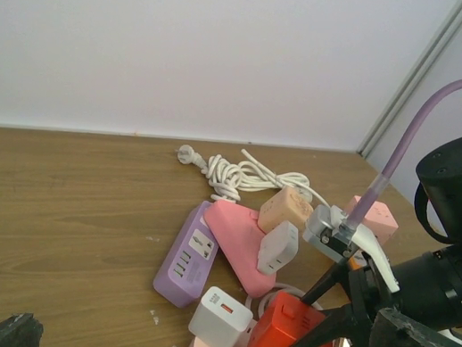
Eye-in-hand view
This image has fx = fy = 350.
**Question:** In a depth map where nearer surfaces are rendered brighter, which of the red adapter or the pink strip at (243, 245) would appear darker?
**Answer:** The pink strip

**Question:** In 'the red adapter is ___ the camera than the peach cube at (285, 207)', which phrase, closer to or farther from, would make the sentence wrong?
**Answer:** Farther from

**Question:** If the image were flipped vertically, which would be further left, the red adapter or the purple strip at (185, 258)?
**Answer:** The purple strip

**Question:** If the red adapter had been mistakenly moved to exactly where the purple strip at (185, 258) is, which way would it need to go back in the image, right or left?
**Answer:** Right

